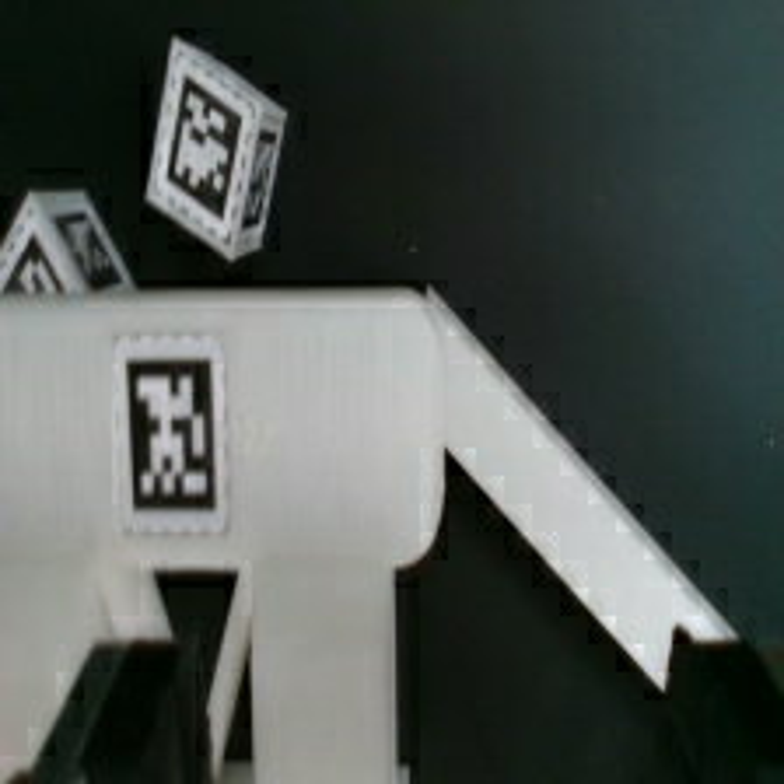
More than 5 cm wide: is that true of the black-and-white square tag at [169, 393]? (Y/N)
N.
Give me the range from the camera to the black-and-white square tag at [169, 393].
~12.2 cm.
